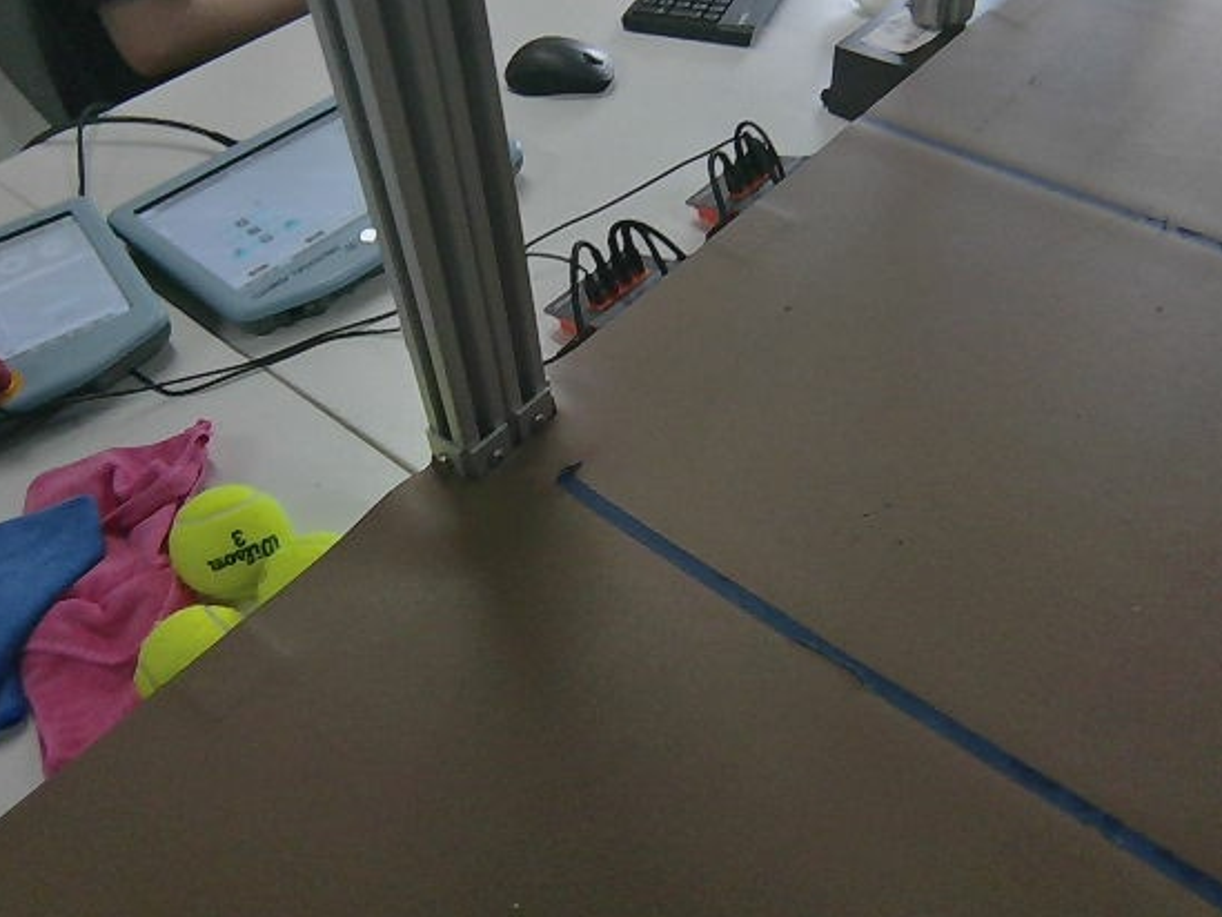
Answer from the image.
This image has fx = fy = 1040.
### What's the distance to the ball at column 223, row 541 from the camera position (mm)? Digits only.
604

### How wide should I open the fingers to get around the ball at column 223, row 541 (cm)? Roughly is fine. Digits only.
6

